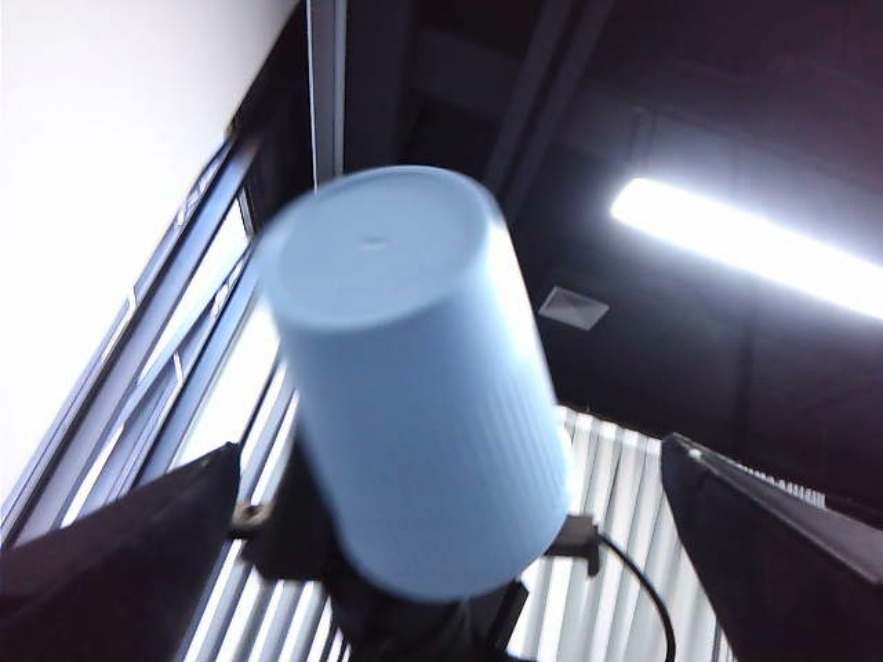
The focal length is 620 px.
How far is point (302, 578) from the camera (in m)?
0.243
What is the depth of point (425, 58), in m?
2.462
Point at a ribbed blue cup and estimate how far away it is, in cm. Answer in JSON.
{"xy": [393, 286], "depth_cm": 14.9}
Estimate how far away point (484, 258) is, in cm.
15.0
